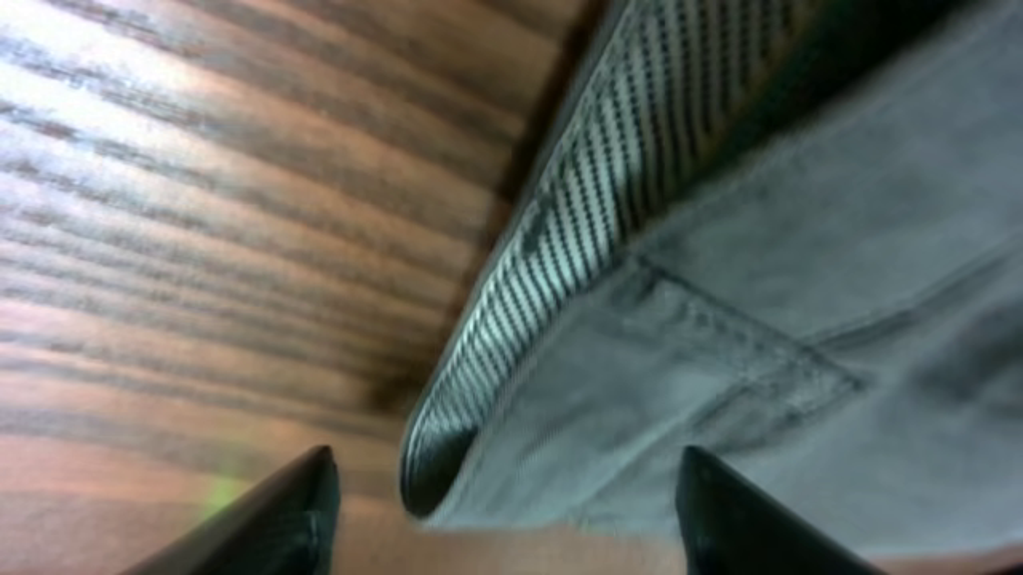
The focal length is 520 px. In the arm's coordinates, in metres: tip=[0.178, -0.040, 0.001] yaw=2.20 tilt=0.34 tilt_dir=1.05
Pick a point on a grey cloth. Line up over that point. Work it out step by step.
Grey cloth: pixel (793, 334)
Going straight down, the gripper lands at: (503, 441)
Gap right in the image: about 0.054 m
Gap up in the image: about 0.019 m
Image right, in the arm's axes = (cos(yaw), sin(yaw)) = (cos(2.20), sin(2.20)) = (-0.589, 0.808)
Image up, in the arm's axes = (-sin(yaw), cos(yaw)) = (-0.808, -0.589)
Move = gap right * image right + gap up * image up = 0.054 * (-0.589, 0.808) + 0.019 * (-0.808, -0.589) = (-0.047, 0.032) m
Goal = tip + move = (0.178, -0.040) + (-0.047, 0.032) = (0.131, -0.008) m
Distance to move = sqrt((-0.047)^2 + 0.032^2) = 0.057 m
Lined up before the move (within 0.02 m)? 0.057 >= 0.02, so no
